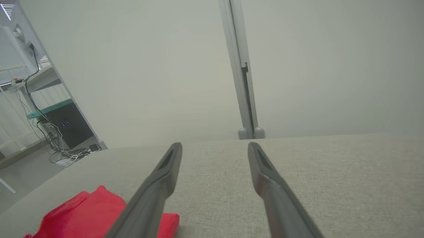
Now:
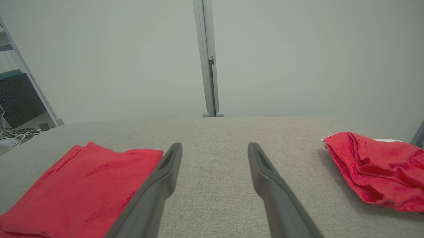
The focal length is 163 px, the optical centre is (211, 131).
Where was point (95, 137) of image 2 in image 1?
[114, 173]
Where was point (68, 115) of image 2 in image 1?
[109, 137]
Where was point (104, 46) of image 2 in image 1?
[133, 68]
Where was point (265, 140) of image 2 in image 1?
[344, 189]
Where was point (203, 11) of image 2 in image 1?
[230, 11]
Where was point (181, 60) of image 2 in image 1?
[210, 72]
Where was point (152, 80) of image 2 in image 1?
[181, 98]
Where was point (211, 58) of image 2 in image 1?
[244, 65]
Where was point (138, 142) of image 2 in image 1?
hidden
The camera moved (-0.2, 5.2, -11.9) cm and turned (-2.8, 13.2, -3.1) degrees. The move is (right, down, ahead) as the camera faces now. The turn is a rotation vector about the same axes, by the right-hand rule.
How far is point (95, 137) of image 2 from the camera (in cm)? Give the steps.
In image 1: (114, 173)
Lens distortion: small
Corrected for the turn = (114, 173) rotated by (2.8, -13.2, 3.1) degrees = (53, 164)
Parallax in x = 53 − 95 = -42 px
Pixels from centre = 53 − 211 = -158 px
Depth = (focal length × move right − pixels from centre × move ahead) / parallax = (163 × (-0.2) − (-158) × (-11.9)) / (-42) = (-32.6 − 1880.2) / (-42) = -1912.8 / (-42) = 45.5 cm
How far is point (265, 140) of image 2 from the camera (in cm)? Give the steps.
In image 1: (344, 189)
Lens distortion: small
Corrected for the turn = (344, 189) rotated by (2.8, -13.2, 3.1) degrees = (287, 178)
Parallax in y = 178 − 140 = 38 px
Pixels from centre = 178 − 131 = 47 px
Depth = (focal length × move down − pixels from centre × move ahead) / parallax = (163 × 5.2 − 47 × (-11.9)) / 38 = (847.6 − (-559.3)) / 38 = 1406.9 / 38 = 37.0 cm
